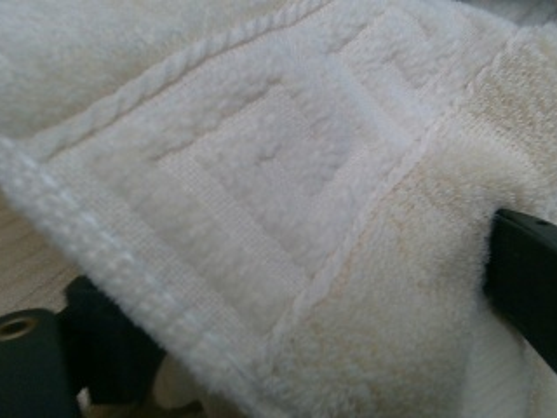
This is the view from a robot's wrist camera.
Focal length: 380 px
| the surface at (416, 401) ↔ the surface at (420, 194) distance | 4.6 centimetres |
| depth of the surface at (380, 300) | 8.0 centimetres |
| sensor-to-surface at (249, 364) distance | 7.1 centimetres |
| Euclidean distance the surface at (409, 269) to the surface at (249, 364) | 4.1 centimetres |
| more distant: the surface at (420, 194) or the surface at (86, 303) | the surface at (420, 194) |
